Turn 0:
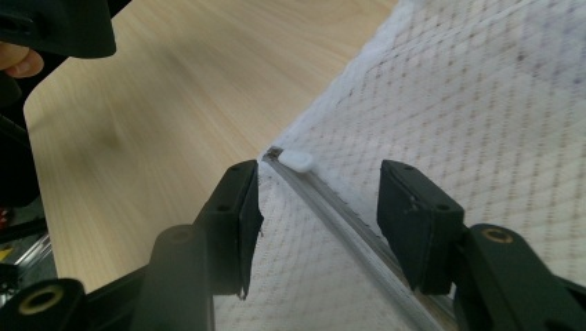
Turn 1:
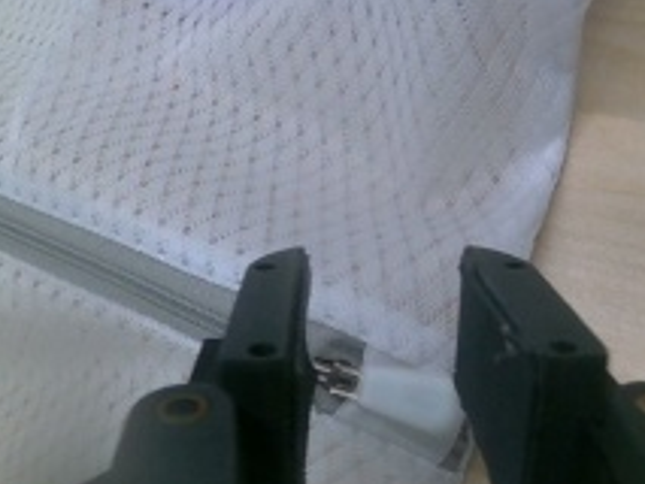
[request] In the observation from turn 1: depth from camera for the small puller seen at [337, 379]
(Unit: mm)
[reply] 144mm
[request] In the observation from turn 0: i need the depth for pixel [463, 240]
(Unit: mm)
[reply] 67mm
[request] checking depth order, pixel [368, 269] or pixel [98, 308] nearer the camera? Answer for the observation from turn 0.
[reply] pixel [98, 308]
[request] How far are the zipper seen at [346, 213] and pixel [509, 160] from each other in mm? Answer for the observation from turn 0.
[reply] 67mm
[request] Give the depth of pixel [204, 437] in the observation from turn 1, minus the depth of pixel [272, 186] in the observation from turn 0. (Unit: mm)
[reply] -95mm
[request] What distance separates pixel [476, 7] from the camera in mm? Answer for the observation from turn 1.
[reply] 157mm
